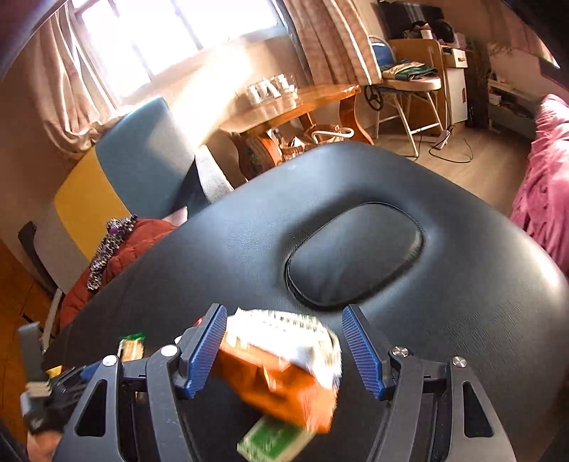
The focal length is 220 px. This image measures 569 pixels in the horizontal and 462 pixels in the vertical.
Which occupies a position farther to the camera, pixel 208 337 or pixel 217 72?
pixel 217 72

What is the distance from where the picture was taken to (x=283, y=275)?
0.239 meters

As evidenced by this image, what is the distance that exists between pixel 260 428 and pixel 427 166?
4.470ft

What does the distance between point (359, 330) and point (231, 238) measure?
0.842 feet

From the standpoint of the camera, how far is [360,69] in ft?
2.737

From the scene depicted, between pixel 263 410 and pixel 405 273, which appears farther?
pixel 405 273

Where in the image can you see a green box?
[274,442]

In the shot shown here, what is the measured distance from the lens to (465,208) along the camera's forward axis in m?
0.196

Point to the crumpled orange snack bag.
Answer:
[277,376]

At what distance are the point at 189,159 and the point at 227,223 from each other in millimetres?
626

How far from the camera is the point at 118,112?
24.74 inches

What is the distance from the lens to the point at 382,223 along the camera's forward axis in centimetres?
23.5

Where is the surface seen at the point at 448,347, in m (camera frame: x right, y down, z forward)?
(0.132, 0.078, 0.124)

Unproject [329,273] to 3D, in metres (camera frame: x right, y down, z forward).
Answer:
(0.047, 0.025, 0.219)

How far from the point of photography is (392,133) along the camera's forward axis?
1.304m

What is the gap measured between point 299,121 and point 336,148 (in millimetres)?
935

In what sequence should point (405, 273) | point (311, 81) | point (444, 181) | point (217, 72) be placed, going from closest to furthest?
1. point (405, 273)
2. point (444, 181)
3. point (217, 72)
4. point (311, 81)

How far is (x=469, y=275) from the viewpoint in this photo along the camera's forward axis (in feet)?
0.494

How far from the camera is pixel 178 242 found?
371 millimetres

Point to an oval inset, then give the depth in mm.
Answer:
(355, 255), 221 mm
